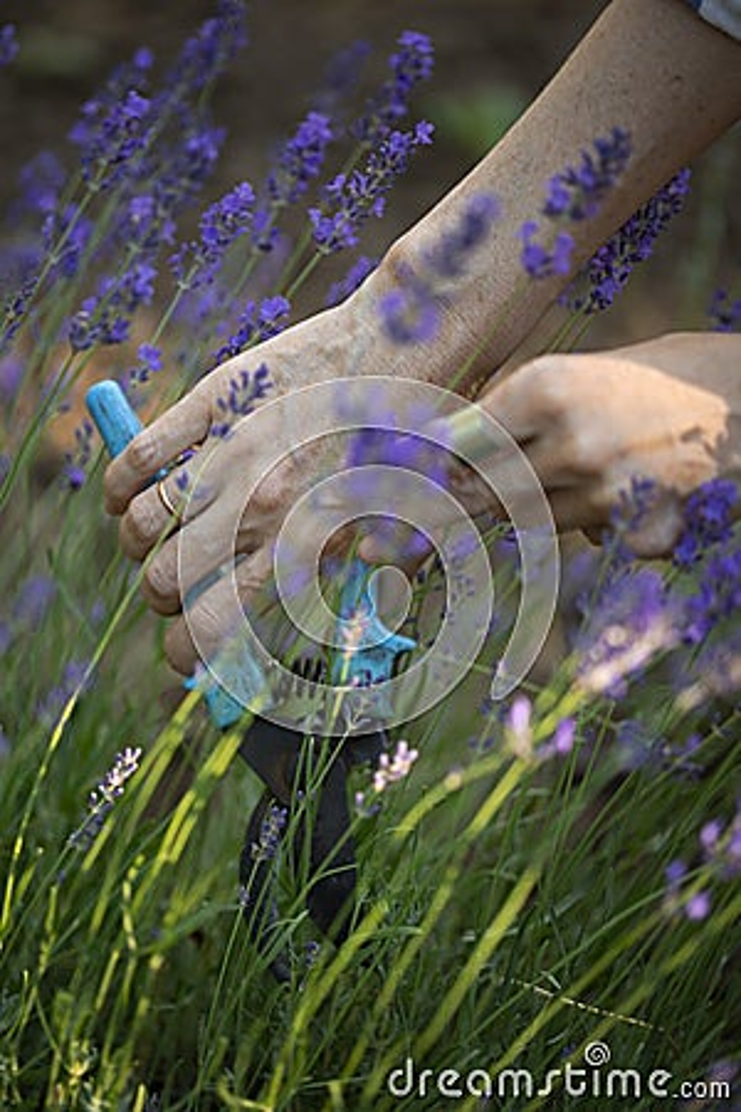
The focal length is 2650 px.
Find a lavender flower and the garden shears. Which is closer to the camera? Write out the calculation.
Lavender flower: at (574, 203), depth ≈ 69.6 cm
Garden shears: at (285, 742), depth ≈ 81.1 cm
Comparison: 69.6 < 81.1
Answer: lavender flower
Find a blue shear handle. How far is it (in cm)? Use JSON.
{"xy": [114, 443], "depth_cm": 84.2}
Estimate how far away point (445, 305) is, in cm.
79.3
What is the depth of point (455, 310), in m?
0.79
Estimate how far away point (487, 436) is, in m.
0.71
